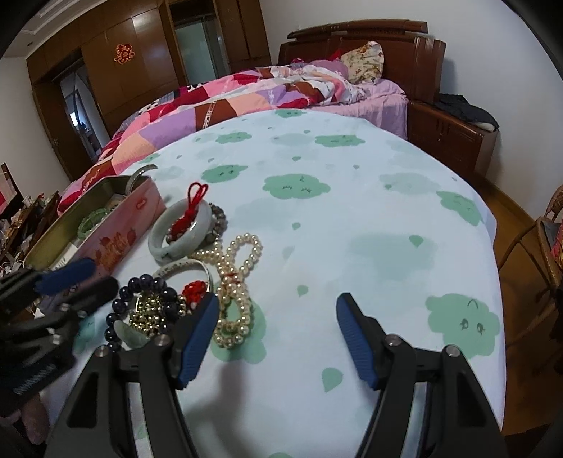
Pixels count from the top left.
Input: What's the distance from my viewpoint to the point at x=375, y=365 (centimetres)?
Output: 6.3 cm
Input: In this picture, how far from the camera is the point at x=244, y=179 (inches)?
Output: 10.2 in
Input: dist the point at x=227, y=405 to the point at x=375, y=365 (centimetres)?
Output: 8.5 cm
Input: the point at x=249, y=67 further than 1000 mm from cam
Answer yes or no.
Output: Yes
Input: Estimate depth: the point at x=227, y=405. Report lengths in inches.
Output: 3.6 in
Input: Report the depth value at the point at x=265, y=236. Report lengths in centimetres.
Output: 18.5 cm
